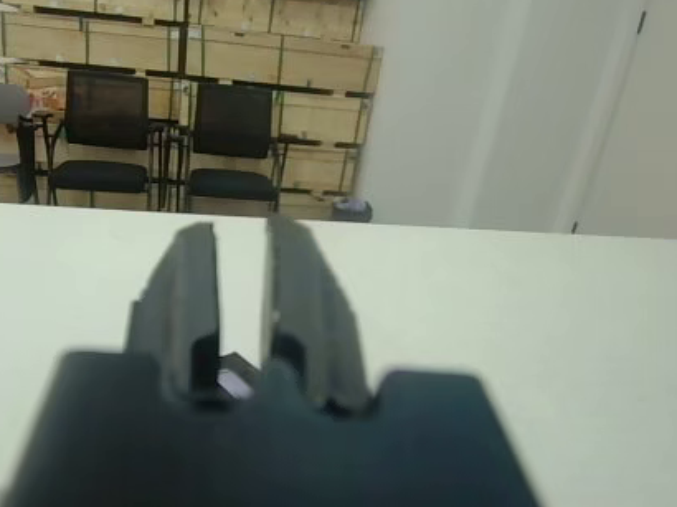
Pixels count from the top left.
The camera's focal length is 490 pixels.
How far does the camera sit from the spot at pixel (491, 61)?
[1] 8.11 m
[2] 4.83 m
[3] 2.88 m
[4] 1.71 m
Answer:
[3]
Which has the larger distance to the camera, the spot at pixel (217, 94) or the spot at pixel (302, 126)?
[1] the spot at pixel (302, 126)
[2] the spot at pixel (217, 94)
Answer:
[1]
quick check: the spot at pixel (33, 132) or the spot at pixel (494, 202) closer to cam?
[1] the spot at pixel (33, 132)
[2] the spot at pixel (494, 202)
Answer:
[1]
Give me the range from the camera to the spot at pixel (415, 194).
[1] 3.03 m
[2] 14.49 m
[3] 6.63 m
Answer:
[1]
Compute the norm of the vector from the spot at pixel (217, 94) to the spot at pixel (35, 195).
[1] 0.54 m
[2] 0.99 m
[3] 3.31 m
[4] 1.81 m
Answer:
[2]
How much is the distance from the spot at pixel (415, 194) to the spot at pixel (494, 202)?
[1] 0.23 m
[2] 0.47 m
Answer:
[2]
